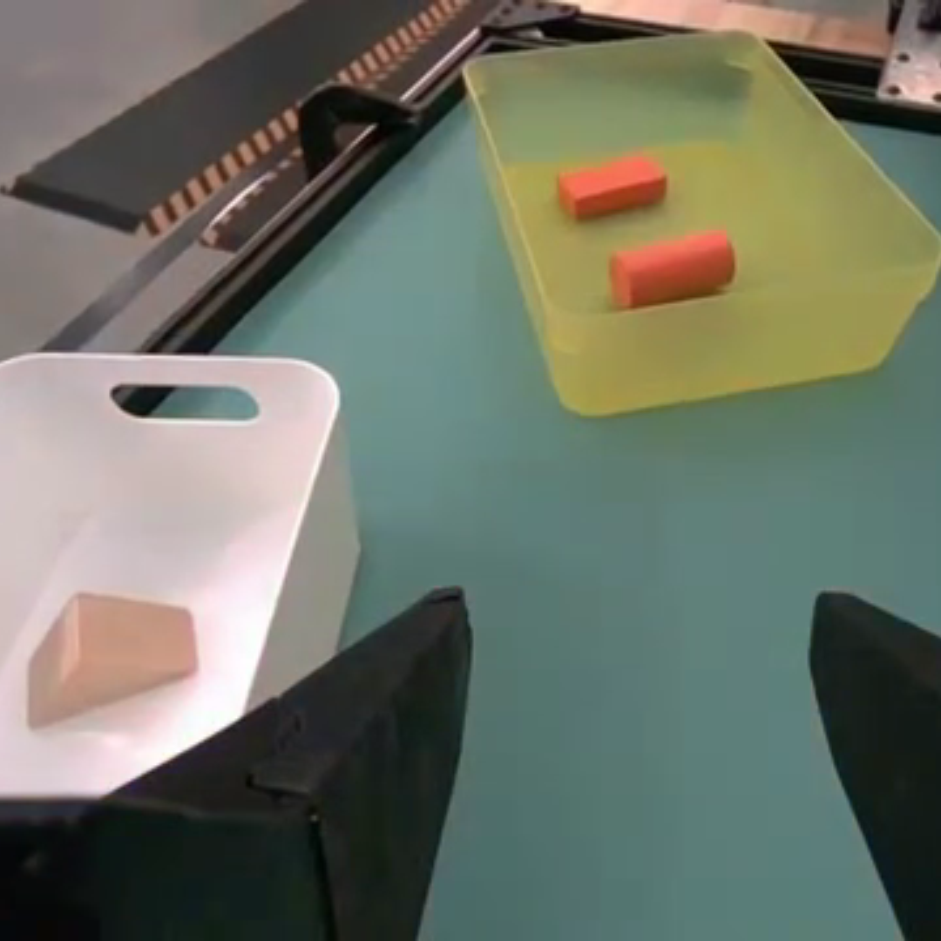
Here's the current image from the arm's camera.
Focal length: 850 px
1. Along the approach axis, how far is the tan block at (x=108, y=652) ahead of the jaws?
6.6 inches
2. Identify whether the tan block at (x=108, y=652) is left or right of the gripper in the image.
left
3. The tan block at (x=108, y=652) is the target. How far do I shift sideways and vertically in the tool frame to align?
left 6.9 inches, down 4.2 inches
